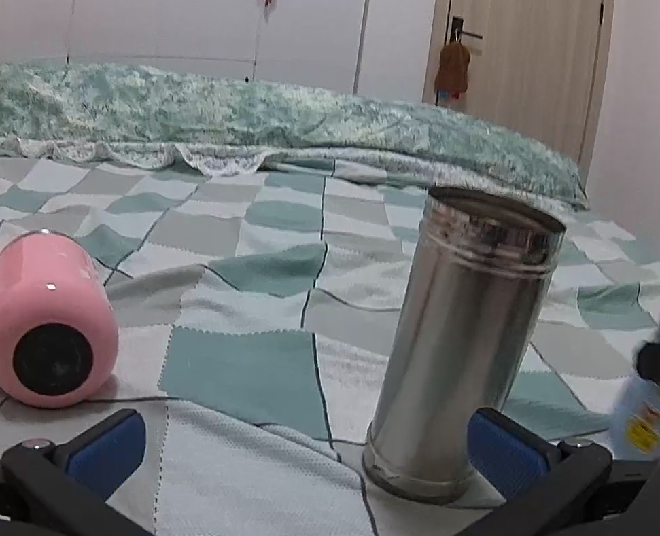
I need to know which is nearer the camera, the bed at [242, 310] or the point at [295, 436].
The point at [295, 436]
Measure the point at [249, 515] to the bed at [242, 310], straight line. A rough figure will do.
20 centimeters
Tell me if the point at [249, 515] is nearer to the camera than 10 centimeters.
No
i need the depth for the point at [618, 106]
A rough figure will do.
209 centimeters
